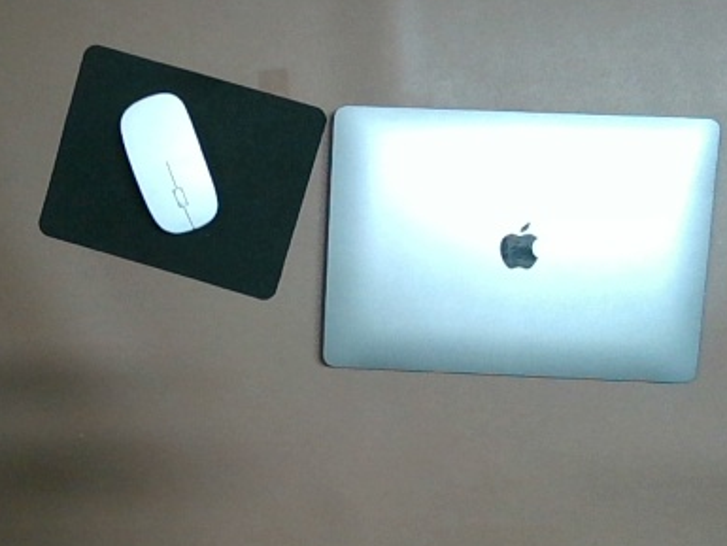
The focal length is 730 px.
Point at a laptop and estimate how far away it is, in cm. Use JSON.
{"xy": [507, 240], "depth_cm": 58.7}
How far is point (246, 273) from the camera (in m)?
0.611
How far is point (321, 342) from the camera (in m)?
0.612
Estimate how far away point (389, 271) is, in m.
0.596
